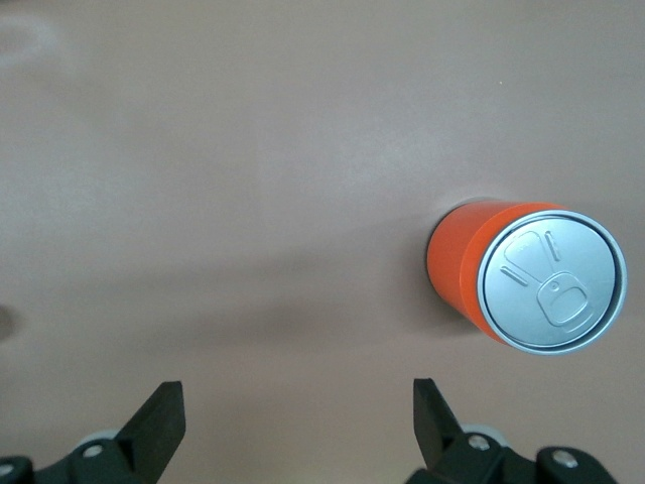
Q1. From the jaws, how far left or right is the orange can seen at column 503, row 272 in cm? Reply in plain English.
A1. Estimate: 21cm right.

